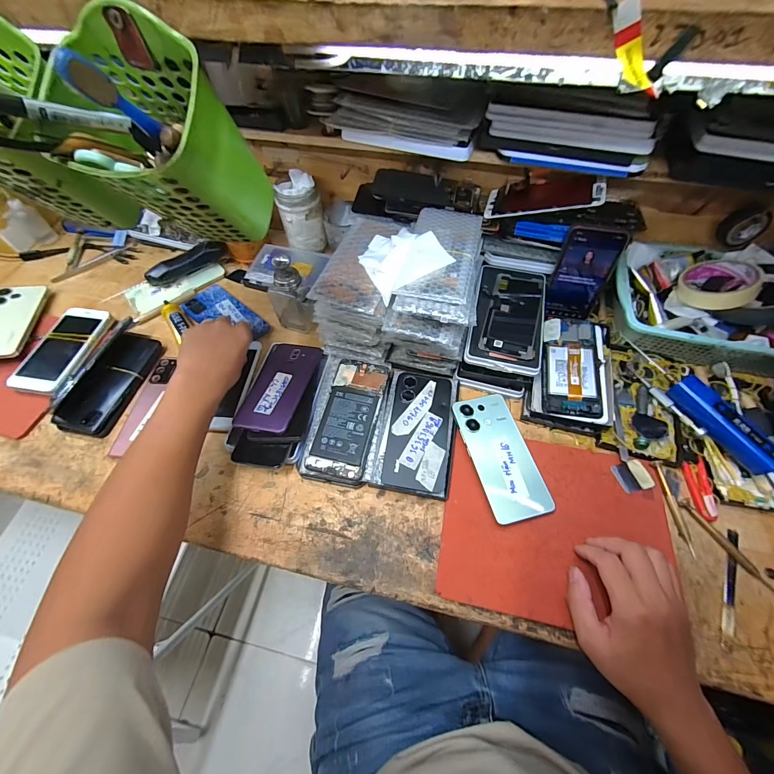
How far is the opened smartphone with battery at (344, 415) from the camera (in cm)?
46.2
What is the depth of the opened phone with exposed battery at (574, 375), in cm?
49.0
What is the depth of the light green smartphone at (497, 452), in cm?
44.5
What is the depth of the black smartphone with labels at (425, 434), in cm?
45.3
